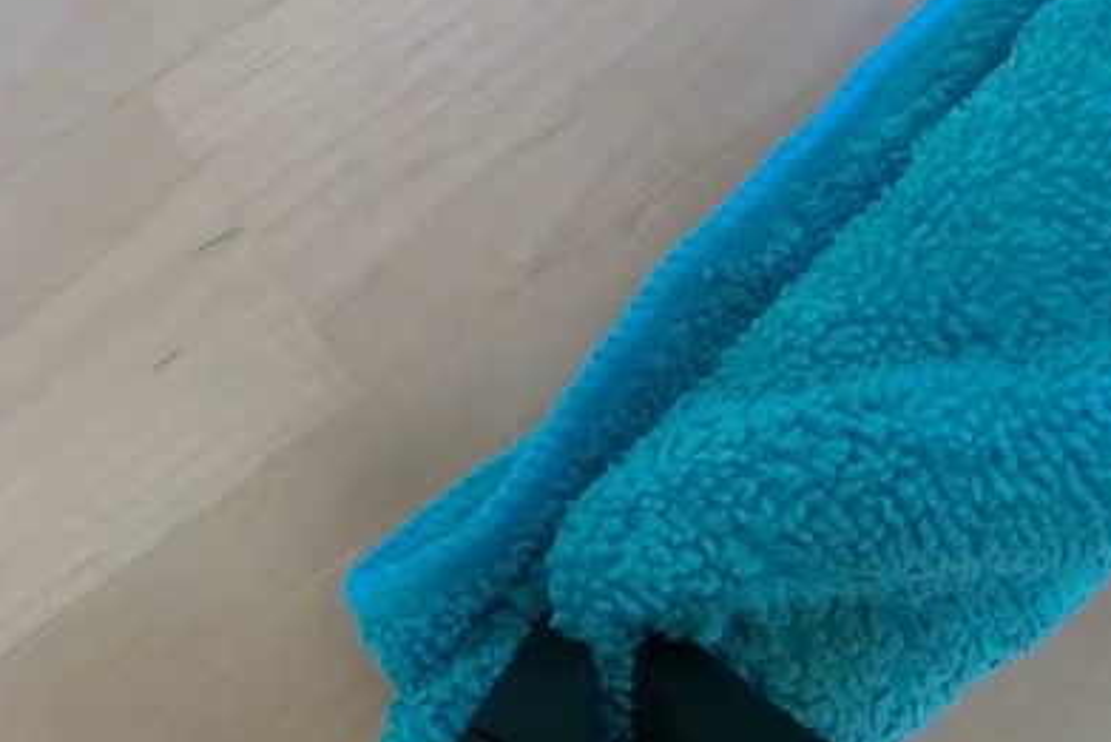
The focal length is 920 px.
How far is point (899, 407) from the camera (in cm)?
9.1
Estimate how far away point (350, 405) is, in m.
0.108
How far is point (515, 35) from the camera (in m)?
0.109
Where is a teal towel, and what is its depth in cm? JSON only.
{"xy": [586, 592], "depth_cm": 9.1}
